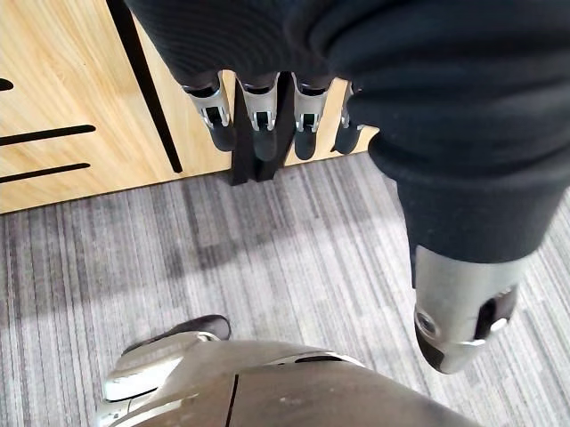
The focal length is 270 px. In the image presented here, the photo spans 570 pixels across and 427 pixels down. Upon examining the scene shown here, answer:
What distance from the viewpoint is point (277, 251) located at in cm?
69.6

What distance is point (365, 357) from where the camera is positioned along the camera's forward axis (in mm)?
668

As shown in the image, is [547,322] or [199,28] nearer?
[199,28]

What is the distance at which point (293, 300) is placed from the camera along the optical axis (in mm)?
670

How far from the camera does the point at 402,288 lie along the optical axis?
28.83 inches

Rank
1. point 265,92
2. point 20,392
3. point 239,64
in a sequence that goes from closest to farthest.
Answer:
1. point 239,64
2. point 265,92
3. point 20,392

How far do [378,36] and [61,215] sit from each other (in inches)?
31.73

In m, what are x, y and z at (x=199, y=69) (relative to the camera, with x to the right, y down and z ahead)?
(-0.033, -0.053, 0.094)

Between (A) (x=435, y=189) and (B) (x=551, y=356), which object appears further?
(B) (x=551, y=356)

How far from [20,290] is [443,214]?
32.44 inches

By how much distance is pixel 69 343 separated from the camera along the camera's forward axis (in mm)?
570

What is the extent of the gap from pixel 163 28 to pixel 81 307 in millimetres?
709

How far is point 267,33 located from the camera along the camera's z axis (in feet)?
0.24

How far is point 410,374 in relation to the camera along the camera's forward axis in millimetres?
678

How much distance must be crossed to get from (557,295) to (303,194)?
2.757 ft

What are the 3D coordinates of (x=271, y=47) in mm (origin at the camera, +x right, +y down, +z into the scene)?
(-6, -50, 78)

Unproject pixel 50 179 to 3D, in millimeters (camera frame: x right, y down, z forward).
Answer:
(-462, -82, 514)

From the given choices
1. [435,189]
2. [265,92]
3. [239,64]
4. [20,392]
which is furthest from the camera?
[20,392]

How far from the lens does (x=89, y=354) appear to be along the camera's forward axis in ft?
1.87

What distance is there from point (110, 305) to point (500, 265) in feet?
2.36

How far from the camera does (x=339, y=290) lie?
699 mm

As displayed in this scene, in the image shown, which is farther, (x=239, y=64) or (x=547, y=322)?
(x=547, y=322)

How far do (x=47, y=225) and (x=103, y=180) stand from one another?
0.687 feet
